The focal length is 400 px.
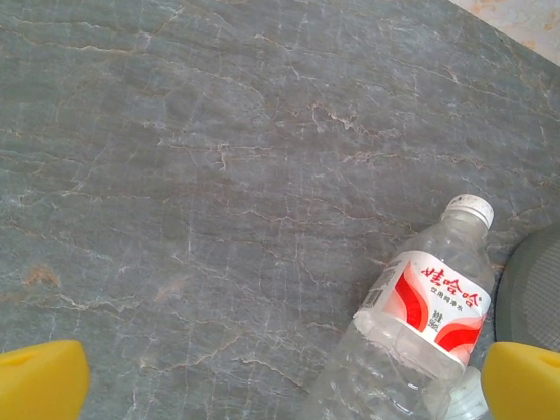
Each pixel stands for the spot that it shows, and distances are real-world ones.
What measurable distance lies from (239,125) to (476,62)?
26.2 centimetres

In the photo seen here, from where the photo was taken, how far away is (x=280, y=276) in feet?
0.891

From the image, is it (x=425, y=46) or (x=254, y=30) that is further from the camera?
(x=425, y=46)

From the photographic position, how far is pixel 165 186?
0.899 ft

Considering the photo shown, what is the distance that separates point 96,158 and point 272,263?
0.454 feet

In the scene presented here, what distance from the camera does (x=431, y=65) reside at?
1.260ft

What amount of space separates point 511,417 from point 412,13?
1.347 ft

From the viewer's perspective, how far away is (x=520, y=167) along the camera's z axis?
1.197 ft

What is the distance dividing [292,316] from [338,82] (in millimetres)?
203

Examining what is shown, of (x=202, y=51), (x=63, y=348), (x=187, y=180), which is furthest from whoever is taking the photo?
(x=202, y=51)

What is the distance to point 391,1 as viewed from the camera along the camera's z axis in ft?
1.321

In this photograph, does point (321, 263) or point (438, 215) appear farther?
point (438, 215)

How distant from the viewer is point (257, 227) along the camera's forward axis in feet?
0.918

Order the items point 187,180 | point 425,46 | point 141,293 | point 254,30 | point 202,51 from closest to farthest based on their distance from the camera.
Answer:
1. point 141,293
2. point 187,180
3. point 202,51
4. point 254,30
5. point 425,46

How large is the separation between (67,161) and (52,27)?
11.3 cm

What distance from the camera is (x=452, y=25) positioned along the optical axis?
0.413m

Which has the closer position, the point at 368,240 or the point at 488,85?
the point at 368,240

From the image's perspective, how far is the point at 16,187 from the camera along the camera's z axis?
0.249m

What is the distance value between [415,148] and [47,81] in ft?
0.950

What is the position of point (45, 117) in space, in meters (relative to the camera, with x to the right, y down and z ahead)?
(-0.160, -0.063, 0.270)

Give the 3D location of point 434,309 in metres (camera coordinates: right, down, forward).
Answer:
(0.088, 0.057, 0.226)

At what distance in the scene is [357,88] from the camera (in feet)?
1.145

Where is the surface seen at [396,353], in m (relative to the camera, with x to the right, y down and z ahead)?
(0.064, 0.079, 0.217)
